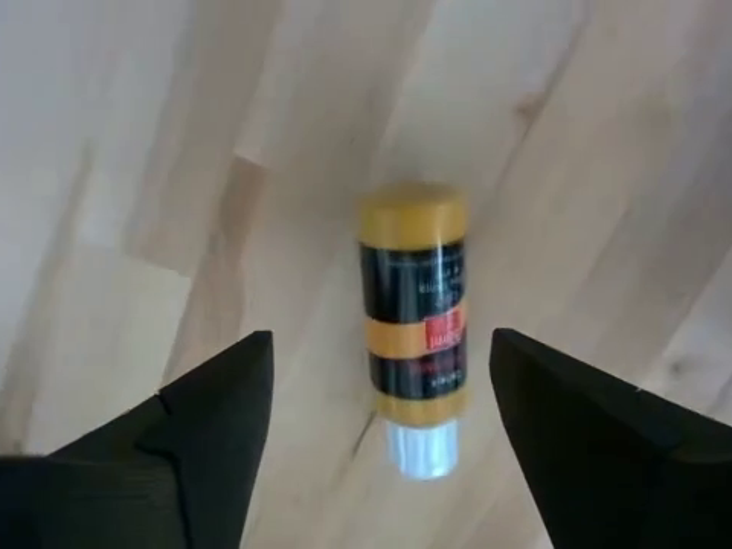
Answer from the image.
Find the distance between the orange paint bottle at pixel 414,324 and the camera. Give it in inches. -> 6.0
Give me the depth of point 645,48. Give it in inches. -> 6.4
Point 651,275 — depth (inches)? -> 7.4
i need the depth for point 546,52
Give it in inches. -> 6.3
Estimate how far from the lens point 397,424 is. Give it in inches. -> 6.6
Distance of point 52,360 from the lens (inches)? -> 7.1
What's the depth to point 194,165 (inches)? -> 6.4
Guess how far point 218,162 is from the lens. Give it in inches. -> 6.4
